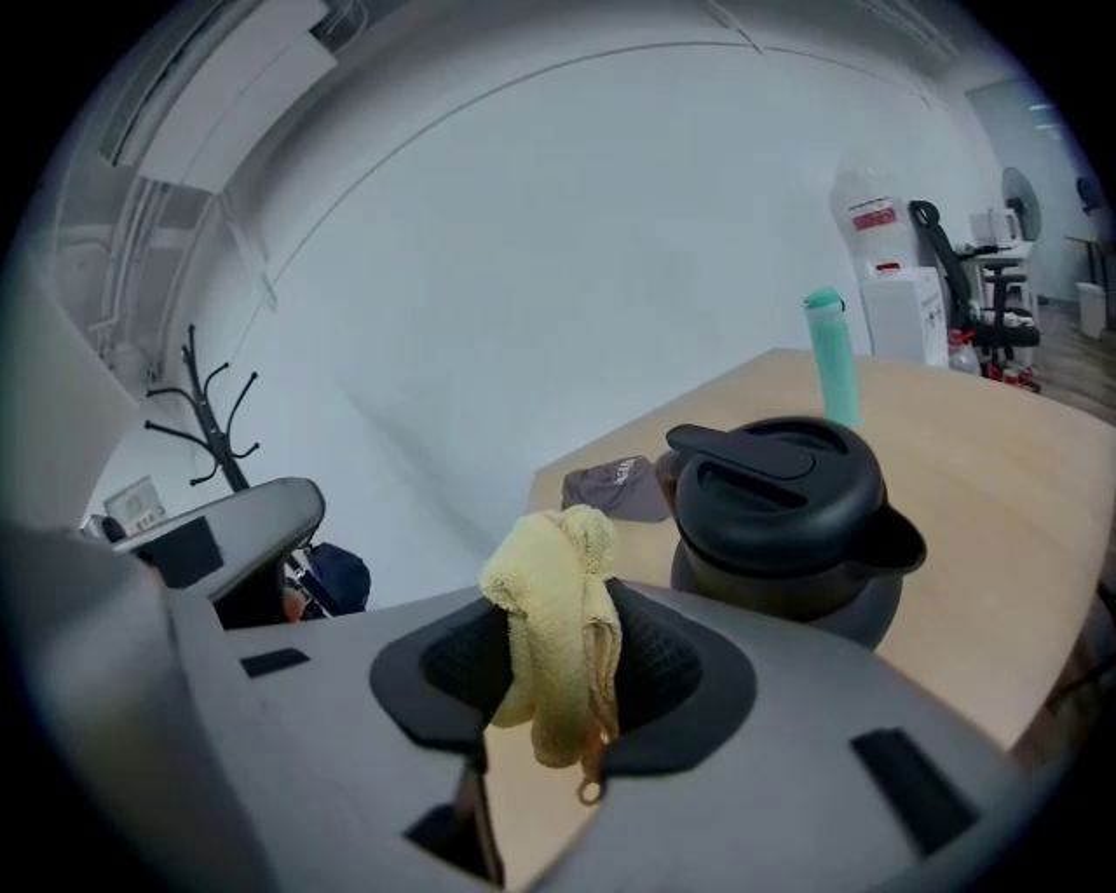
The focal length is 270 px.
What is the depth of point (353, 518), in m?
1.159
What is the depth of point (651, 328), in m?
0.828
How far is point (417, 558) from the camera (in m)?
1.233
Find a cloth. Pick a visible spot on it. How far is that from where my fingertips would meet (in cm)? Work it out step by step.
Where the fingertips would meet: pixel (545, 573), depth ~ 10.7 cm
Cloth: pixel (621, 489), depth ~ 47.1 cm
Forward = object depth - fingertip depth = 47.1 - 10.7 = 36.4 cm
Right of the fingertips ~ 11.4 cm
Down from the fingertips ~ 2.1 cm
Total distance = sqrt(forward**2 + right**2 + down**2) = sqrt(36.4**2 + 11.4**2 + 2.1**2) = 38.2 cm
